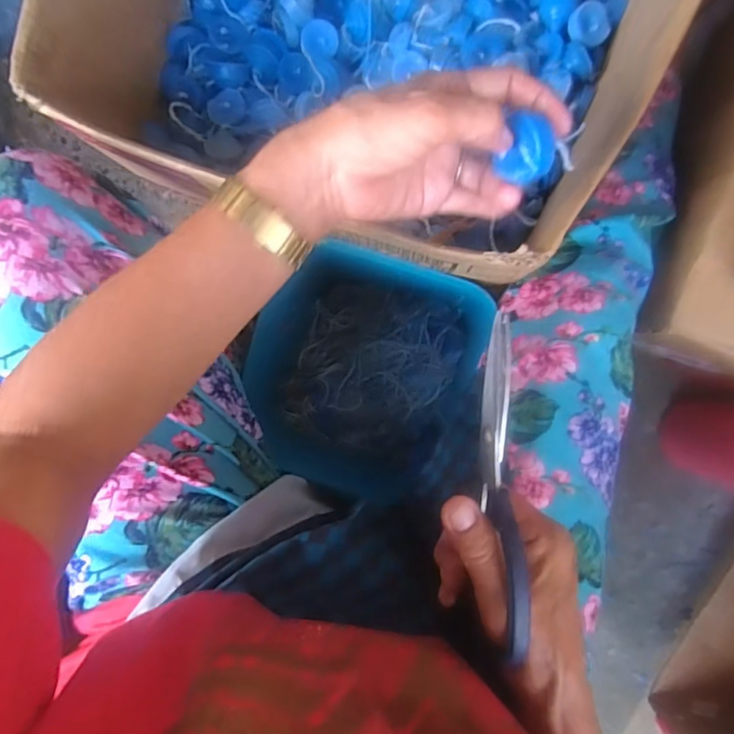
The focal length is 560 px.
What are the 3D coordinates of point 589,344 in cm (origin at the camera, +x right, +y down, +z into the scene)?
(15.1, -1.5, 37.8)

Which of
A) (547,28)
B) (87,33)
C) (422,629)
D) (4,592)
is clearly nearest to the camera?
(4,592)

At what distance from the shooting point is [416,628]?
0.300 metres

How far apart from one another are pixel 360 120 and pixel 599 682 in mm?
662

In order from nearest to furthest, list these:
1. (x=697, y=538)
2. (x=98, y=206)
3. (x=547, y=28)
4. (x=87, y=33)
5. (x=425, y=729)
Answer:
(x=425, y=729) → (x=98, y=206) → (x=87, y=33) → (x=547, y=28) → (x=697, y=538)

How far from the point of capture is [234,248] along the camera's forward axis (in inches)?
10.67

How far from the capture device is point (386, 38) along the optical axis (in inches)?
21.02

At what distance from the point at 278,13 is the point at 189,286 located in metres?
0.397

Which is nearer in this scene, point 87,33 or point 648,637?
point 87,33

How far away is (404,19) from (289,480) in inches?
17.14

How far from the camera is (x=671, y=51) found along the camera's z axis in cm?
35.5

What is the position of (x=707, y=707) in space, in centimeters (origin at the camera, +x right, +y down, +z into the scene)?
(34.4, 34.3, 56.1)

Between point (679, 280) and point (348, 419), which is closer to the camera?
point (679, 280)

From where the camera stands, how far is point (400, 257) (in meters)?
0.427

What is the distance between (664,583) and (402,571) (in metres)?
0.450

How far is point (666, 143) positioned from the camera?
18.96 inches

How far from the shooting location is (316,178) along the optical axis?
0.276m

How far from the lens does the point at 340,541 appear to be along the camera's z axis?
0.349m

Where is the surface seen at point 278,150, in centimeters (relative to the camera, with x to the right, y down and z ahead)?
(-4.3, -10.5, 27.2)

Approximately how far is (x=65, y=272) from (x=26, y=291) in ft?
0.078

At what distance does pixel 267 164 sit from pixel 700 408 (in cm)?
55.1

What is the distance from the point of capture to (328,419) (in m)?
0.555

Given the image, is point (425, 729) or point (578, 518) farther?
point (578, 518)
